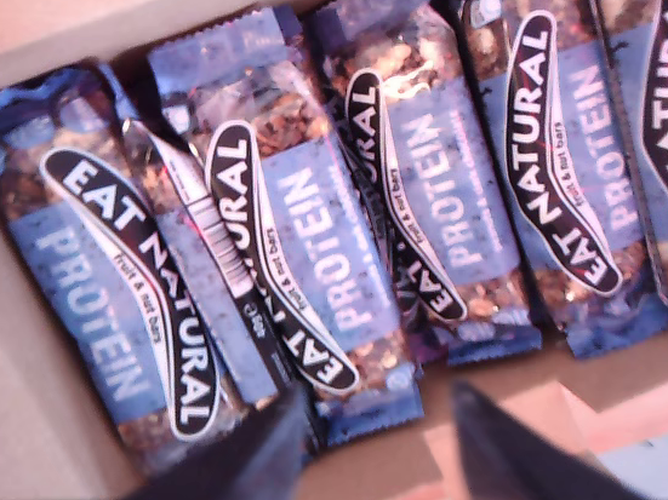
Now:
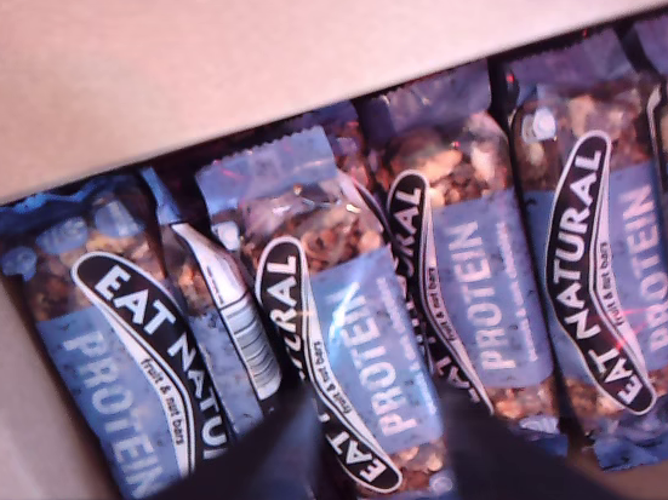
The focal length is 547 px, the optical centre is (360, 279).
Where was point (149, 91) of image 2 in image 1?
out of view
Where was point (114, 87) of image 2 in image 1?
out of view
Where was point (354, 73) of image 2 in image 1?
out of view
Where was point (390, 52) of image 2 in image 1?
out of view
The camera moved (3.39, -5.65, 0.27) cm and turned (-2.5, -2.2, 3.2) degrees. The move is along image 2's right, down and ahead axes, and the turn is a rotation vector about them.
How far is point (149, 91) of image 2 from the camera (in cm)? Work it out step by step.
In image 1: out of view, so can't triangulate
Depth ≈ 11.0 cm
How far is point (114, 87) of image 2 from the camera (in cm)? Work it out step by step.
In image 1: out of view, so can't triangulate
Depth ≈ 10.8 cm
